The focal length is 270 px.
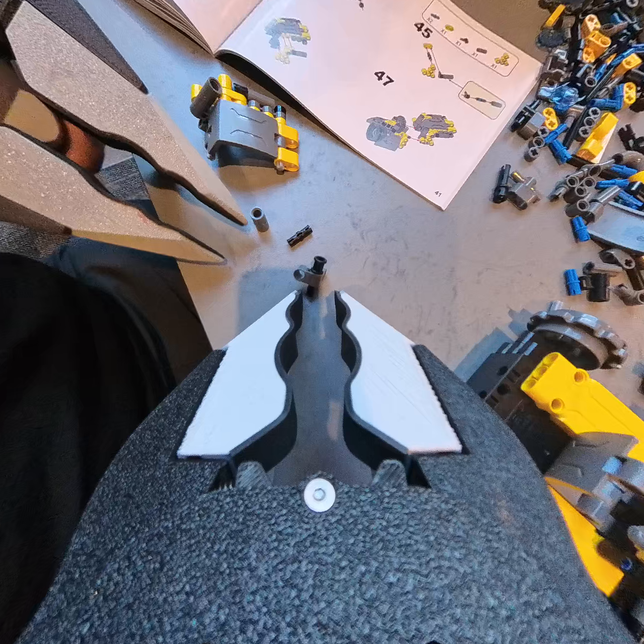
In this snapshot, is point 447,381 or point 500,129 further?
point 500,129

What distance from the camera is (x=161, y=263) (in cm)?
27.8

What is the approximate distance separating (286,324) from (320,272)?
0.171 ft

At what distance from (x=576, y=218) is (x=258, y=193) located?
0.196m

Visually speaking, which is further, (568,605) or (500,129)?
(500,129)

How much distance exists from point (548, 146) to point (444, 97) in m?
0.074

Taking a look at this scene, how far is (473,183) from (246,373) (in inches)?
7.11

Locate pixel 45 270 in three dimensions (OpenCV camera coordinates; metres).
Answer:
(-0.218, -0.041, 0.213)

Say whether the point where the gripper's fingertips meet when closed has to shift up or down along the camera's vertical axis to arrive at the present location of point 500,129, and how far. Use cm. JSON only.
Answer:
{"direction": "up", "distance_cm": 11.1}

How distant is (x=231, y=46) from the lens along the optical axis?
0.168 meters

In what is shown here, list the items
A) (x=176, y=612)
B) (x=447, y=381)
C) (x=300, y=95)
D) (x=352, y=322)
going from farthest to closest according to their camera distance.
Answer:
(x=300, y=95)
(x=352, y=322)
(x=447, y=381)
(x=176, y=612)

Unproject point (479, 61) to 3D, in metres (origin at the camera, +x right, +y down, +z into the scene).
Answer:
(0.105, -0.174, 0.180)

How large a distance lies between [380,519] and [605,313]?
200 mm

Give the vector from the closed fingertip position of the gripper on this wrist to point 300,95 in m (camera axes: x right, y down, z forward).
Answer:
(-0.013, -0.126, 0.014)

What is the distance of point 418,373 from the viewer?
0.086m

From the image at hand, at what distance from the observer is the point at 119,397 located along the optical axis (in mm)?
197

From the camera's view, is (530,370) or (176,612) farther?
(530,370)

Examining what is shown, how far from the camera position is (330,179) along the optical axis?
171 mm

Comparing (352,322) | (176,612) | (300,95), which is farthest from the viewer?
(300,95)

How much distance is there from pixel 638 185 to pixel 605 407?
147mm

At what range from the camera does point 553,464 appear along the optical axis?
11.2 cm

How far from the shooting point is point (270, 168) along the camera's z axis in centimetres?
17.1

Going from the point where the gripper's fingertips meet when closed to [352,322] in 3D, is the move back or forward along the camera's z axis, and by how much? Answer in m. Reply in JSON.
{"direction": "back", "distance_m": 0.043}

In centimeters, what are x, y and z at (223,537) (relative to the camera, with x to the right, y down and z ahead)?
(-1.7, 3.7, 4.6)

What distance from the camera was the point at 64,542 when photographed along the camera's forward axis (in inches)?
6.00

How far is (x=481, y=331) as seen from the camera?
0.525ft

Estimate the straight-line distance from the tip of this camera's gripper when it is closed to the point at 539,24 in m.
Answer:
0.245
